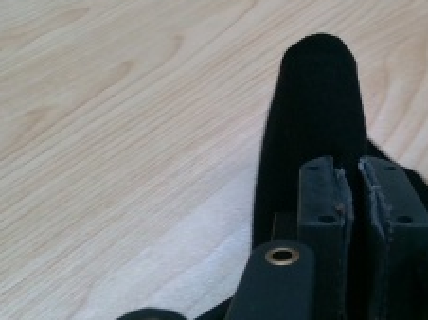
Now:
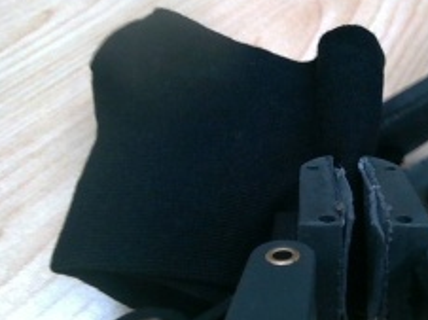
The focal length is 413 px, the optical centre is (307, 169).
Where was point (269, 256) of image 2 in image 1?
on the gripper
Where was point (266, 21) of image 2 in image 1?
hidden
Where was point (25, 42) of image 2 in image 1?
[106, 95]
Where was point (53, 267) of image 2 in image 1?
out of view
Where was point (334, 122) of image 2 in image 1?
moved
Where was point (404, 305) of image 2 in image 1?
on the gripper
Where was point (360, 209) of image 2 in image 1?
on the gripper
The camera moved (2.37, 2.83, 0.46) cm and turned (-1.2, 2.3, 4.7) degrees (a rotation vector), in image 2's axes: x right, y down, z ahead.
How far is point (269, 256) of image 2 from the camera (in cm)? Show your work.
Same point in image 1: it moves with the camera, so can't triangulate
Depth ≈ 6.8 cm
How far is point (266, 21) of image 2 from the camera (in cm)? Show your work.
Same point in image 1: hidden, so can't triangulate
Depth ≈ 21.6 cm
